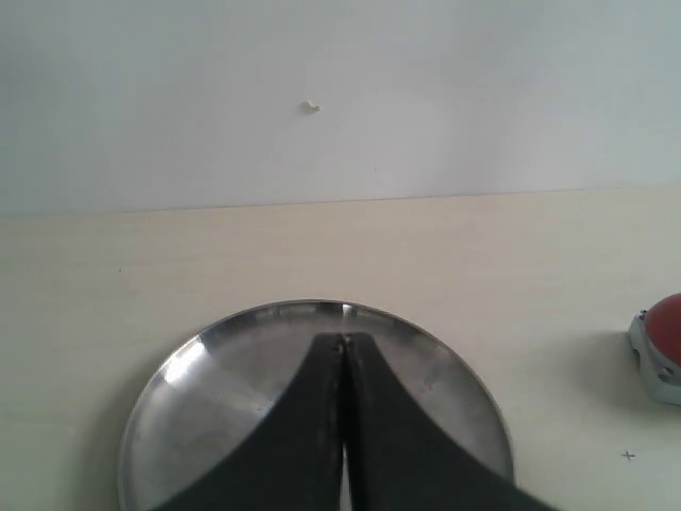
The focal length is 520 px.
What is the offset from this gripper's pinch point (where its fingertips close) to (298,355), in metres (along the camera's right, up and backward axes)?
(-0.034, -0.069, -0.309)

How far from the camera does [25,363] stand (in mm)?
406

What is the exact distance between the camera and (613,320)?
51.2 centimetres

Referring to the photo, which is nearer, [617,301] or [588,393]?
[588,393]

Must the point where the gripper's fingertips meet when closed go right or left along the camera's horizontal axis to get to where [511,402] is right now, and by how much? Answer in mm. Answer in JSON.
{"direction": "right", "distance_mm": 134}

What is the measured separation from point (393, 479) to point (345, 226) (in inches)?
22.05

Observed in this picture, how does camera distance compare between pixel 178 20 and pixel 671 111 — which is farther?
pixel 671 111

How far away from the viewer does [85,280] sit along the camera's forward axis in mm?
496

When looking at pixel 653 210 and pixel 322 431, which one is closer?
pixel 322 431

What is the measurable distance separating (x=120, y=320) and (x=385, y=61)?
1.243 ft

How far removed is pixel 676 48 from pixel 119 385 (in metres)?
0.739

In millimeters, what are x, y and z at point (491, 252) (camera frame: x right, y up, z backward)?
(175, -25, -600)

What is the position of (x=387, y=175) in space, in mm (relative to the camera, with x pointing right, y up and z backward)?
(63, 72, -668)

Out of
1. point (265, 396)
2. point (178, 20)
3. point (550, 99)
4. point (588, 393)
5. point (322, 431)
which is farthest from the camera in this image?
point (550, 99)

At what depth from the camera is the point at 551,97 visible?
66.4cm

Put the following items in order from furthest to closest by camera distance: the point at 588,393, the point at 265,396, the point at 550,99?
the point at 550,99
the point at 588,393
the point at 265,396

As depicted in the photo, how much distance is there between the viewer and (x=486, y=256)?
1.945ft

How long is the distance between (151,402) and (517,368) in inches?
11.51

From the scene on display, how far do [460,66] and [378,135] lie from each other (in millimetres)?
121

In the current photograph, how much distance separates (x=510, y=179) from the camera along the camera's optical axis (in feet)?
2.371

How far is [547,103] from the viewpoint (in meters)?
0.667

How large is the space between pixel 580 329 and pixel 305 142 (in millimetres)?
350

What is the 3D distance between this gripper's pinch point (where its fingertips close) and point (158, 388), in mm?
302

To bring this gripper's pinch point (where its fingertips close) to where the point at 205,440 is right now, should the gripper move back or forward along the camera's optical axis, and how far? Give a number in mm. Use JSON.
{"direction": "forward", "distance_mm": 239}

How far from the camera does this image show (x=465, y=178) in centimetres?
70.3

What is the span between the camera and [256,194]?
2.085 ft

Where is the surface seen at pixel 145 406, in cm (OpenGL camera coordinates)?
(-13.4, -12.1, -36.5)
